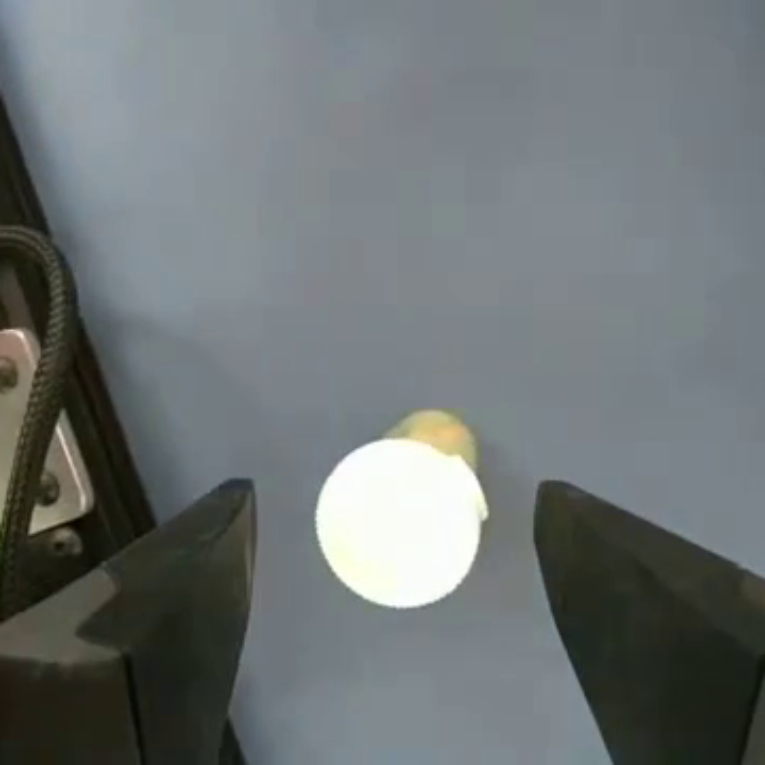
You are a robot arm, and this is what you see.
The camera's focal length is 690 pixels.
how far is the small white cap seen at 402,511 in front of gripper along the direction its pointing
Approx. 0.3 inches.
